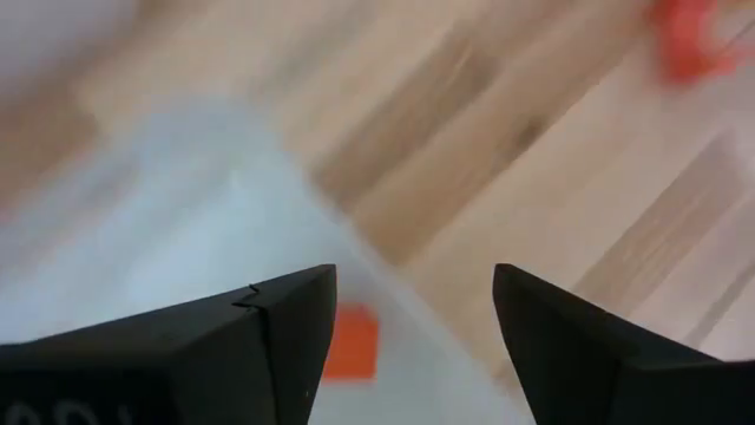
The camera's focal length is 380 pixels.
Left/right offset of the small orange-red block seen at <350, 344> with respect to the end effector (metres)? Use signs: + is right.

-0.027

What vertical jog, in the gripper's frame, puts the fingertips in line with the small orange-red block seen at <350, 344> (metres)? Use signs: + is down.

0.078

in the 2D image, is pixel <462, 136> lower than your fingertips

no

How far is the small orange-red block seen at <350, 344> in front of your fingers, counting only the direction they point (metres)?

0.071

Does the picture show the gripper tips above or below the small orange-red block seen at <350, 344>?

above

